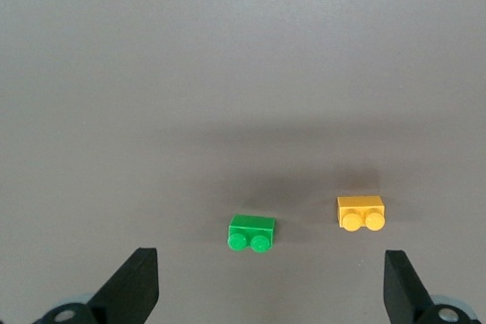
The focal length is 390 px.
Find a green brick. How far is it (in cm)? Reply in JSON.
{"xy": [248, 231], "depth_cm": 53.6}
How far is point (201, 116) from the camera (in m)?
0.548
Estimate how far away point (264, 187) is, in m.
0.567
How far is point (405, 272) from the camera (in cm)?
13.5
